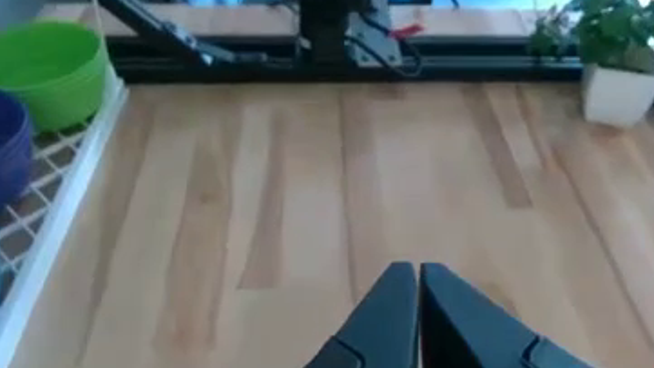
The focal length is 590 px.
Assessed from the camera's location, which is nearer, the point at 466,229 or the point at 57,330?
the point at 57,330

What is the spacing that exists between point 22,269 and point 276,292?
18.4 centimetres

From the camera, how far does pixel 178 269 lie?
1.517ft

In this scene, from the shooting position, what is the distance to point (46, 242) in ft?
1.531

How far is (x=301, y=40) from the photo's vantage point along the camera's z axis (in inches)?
25.49

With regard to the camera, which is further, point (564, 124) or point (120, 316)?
point (564, 124)

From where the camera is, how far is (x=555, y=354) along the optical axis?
0.069m

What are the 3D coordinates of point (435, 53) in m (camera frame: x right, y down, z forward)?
(0.127, -0.151, 0.680)

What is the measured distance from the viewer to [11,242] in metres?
0.472

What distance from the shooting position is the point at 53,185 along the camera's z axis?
1.698 feet

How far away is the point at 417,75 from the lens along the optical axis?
0.653 m

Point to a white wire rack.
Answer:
(51, 207)

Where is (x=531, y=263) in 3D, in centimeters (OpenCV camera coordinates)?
(16.5, 6.4, 46.2)

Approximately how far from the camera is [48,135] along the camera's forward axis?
22.30 inches

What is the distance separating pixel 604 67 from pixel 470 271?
25.6cm

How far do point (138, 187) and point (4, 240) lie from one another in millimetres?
110

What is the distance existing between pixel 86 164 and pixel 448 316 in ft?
1.689

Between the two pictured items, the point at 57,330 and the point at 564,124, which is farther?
the point at 564,124
